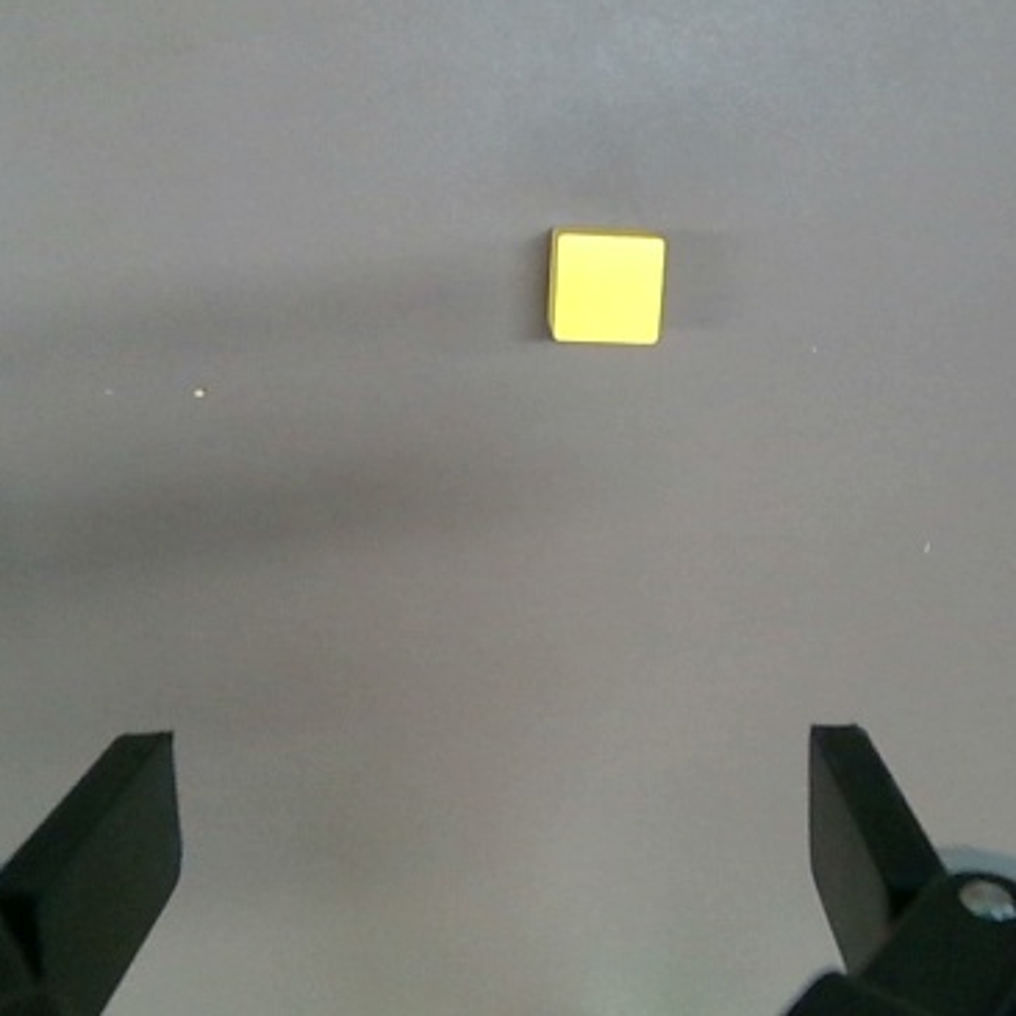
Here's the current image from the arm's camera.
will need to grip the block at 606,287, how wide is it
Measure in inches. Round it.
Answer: 2
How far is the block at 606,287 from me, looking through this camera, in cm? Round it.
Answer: 50
